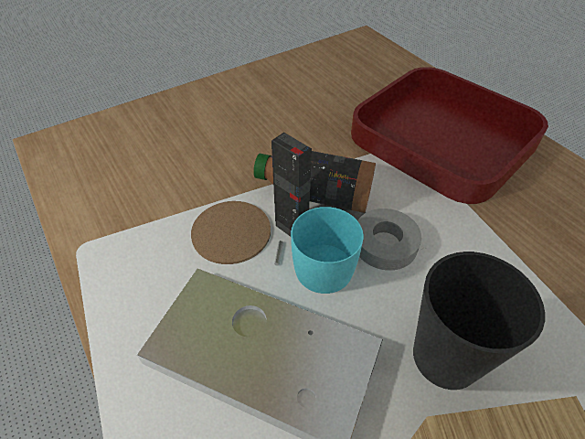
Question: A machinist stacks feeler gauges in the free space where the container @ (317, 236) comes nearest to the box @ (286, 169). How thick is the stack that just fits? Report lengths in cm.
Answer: 1.0

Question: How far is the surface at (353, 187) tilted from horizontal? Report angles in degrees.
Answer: 53

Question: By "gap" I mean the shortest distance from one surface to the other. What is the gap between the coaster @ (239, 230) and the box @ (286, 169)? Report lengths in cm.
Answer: 0.6

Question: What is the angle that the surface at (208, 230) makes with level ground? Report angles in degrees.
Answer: 0

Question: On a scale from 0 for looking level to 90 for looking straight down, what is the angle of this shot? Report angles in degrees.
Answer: 49

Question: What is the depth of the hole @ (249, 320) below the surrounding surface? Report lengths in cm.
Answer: 0.7

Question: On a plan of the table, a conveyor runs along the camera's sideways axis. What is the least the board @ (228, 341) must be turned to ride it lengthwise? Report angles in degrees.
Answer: 24

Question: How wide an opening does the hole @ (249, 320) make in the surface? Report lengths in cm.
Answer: 3.1

